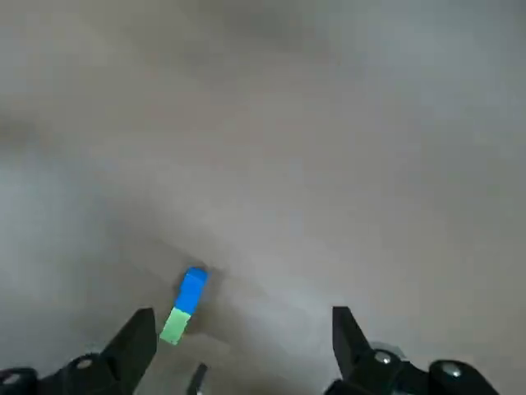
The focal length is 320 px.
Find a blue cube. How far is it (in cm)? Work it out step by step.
Location: (195, 287)
Opposite edges: (183, 310), (198, 268)
Size in pixels = sqrt((198 - 183)**2 + (310 - 268)**2) = 45 px
Actual size ~ 4.2 cm
Distance from the camera = focal length * actual size / size in pixels = 320 * 4.2 / 45 = 29.9 cm
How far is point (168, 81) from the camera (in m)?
0.287
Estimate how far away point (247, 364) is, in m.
0.348
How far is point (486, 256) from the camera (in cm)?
32.3
